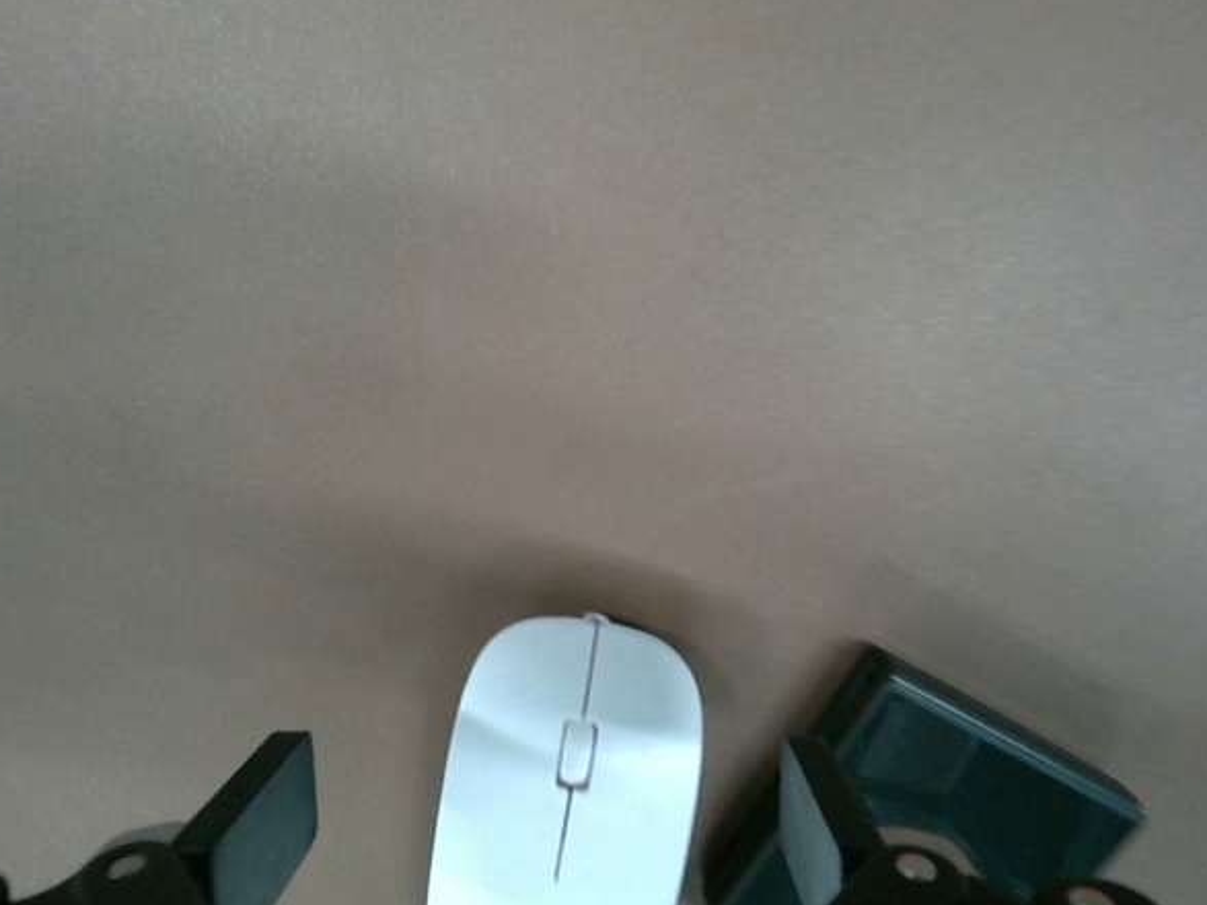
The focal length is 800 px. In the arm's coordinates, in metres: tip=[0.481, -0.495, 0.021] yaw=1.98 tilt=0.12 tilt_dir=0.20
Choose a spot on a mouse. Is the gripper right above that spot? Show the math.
Mouse: pixel (572, 780)
Going straight down, the gripper lands at: (551, 776)
Offset right in the image ≈ 0.005 m
Offset up in the image ≈ -0.001 m
Image right, in the arm's axes = (cos(yaw), sin(yaw)) = (cos(1.98), sin(1.98)) = (-0.398, 0.917)
Image up, in the arm's axes = (-sin(yaw), cos(yaw)) = (-0.917, -0.398)
Move = offset right × image right + offset up × image up = 0.005 × (-0.398, 0.917) + (-0.001) × (-0.917, -0.398) = (-0.001, 0.005) m
New position = tip + move = (0.481, -0.495) + (-0.001, 0.005) = (0.480, -0.490) m
Length of the move = √((-0.001)² + 0.005²) = 0.005 m
Lined up (within 0.02 m)? 0.005 < 0.02, so yes
